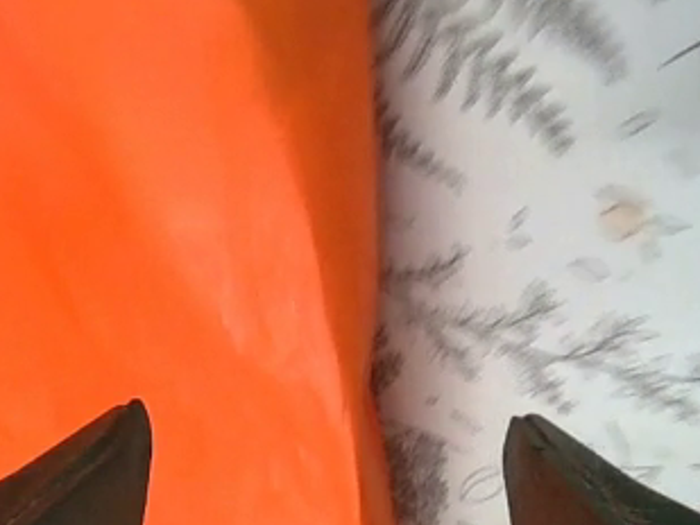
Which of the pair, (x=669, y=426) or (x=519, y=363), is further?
(x=519, y=363)

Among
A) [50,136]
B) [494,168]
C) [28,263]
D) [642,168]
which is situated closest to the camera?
[642,168]

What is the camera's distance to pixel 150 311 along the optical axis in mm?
242

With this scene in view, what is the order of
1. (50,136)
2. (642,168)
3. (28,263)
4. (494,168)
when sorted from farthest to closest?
1. (28,263)
2. (50,136)
3. (494,168)
4. (642,168)

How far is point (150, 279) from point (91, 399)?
6.0 cm

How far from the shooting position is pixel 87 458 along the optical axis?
116 mm

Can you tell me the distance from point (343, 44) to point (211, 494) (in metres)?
0.143

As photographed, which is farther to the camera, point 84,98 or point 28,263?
point 28,263

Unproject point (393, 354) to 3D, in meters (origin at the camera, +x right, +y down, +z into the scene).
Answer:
(0.012, 0.026, 0.249)

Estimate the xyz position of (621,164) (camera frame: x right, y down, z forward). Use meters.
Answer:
(0.056, -0.020, 0.186)

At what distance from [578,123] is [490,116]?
2.1 centimetres

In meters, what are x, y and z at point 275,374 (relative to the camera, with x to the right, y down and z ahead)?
(-0.019, 0.029, 0.225)

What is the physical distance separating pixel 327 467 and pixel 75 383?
9.2cm

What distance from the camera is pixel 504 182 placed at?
0.205 m

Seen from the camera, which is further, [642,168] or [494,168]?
[494,168]

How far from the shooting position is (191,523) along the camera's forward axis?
27.5 centimetres

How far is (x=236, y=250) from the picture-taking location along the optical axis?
0.212 m

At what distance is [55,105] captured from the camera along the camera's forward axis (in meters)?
0.225

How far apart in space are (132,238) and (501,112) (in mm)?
99

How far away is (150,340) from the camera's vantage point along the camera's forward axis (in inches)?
9.78

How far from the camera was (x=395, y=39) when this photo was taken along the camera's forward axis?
20.9 cm

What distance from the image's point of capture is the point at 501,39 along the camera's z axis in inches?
7.57

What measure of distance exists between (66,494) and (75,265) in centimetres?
16.0
